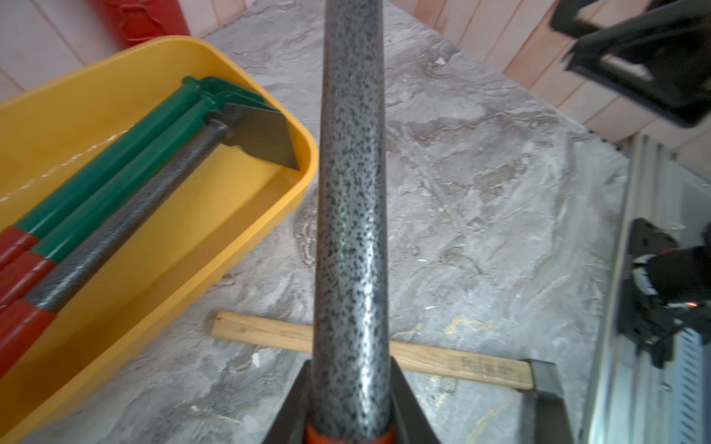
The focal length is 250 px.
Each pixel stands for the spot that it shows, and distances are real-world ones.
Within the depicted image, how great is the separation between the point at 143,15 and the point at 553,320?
584mm

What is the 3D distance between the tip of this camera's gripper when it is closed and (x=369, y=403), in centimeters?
4.3

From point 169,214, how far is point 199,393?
0.589 feet

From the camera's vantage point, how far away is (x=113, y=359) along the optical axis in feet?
0.580

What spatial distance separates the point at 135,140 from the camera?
260mm

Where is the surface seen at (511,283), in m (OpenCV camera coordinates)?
(0.210, 0.069, 0.321)

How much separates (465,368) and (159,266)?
332mm

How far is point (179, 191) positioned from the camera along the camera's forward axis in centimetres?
29.5

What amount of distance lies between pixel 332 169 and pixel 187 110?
0.317m

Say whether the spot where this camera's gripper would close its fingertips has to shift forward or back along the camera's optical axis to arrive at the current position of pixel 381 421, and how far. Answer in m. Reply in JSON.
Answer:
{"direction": "back", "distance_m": 0.038}

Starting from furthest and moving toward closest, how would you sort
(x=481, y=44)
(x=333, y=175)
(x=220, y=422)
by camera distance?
(x=481, y=44)
(x=220, y=422)
(x=333, y=175)

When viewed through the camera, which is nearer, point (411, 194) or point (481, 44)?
point (411, 194)

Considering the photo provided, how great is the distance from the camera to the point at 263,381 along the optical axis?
0.243 m

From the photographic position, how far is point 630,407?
0.942ft

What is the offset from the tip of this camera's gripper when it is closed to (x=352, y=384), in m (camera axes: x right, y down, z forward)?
(0.001, -0.018, -0.041)

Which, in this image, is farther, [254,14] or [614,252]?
[254,14]

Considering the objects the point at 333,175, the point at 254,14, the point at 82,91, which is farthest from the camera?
the point at 254,14

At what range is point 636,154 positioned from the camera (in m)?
0.453

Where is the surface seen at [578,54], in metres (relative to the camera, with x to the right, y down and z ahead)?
(0.142, -0.100, 0.154)

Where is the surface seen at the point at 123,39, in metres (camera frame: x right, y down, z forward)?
(-0.261, -0.204, 0.288)

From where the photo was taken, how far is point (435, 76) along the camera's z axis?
0.446 m

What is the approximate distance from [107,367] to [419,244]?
1.020 ft

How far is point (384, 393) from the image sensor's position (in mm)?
58

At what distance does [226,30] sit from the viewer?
1.339ft

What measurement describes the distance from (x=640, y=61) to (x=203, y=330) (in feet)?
1.246

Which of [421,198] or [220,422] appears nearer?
[220,422]

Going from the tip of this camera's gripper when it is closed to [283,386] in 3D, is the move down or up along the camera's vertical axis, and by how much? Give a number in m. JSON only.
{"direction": "down", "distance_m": 0.095}
